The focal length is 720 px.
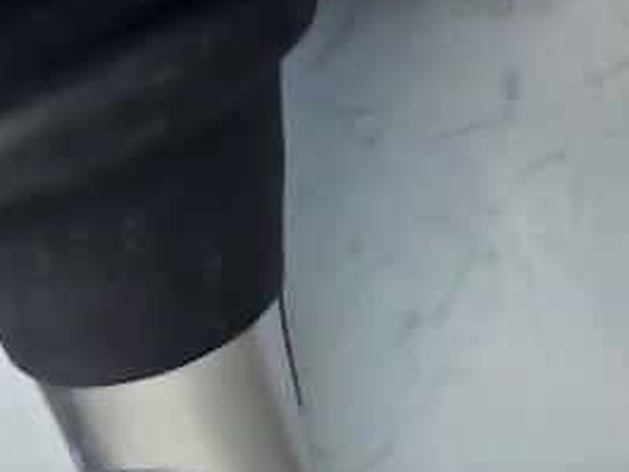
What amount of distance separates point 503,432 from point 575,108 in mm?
39

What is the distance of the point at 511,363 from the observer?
0.303 ft

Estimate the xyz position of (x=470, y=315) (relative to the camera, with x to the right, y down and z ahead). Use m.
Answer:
(0.018, 0.010, 0.091)

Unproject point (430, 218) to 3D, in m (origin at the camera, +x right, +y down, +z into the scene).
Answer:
(0.013, -0.002, 0.091)

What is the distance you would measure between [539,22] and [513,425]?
0.154ft

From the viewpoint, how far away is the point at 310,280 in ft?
0.295

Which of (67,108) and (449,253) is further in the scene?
(449,253)

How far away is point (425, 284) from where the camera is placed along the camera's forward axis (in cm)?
9.1

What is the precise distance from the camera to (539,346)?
3.63 inches

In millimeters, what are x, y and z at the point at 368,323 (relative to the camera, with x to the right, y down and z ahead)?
(6, 11, 91)

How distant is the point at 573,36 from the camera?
0.092 m

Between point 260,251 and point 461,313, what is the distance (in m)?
0.034

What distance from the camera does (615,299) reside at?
0.092m

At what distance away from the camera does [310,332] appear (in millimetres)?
90

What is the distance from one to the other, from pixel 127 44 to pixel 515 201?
0.055m

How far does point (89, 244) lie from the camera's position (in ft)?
0.187

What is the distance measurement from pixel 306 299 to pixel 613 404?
0.037 m

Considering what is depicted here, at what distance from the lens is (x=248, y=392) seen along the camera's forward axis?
0.069m

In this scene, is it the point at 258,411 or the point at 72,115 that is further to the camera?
the point at 258,411
